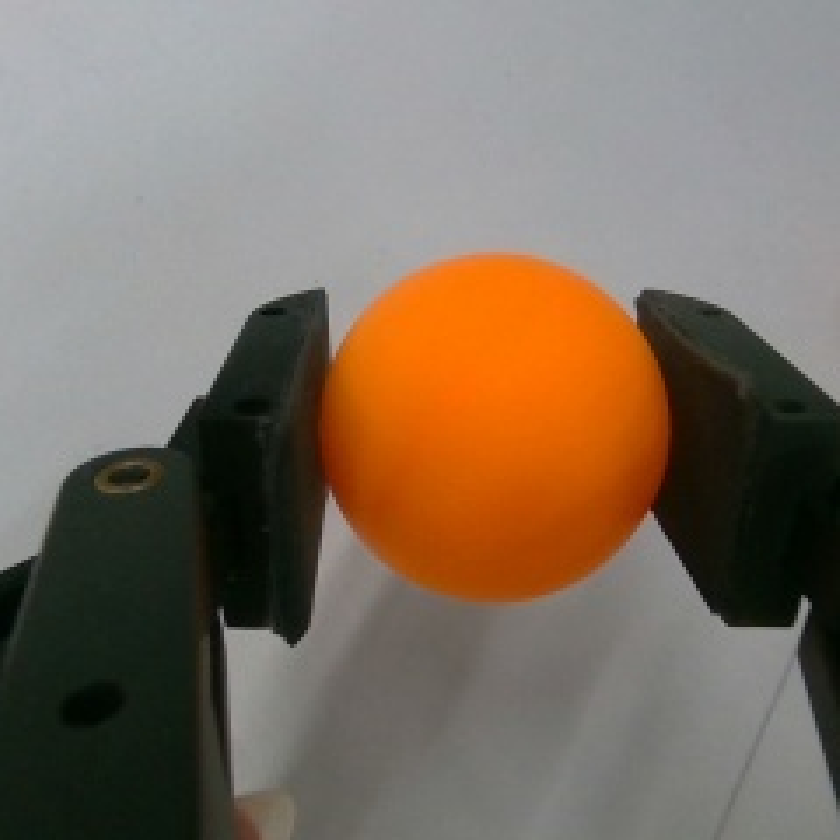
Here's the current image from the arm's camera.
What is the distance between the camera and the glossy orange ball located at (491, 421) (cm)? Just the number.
7.7
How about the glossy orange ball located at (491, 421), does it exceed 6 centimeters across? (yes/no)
no
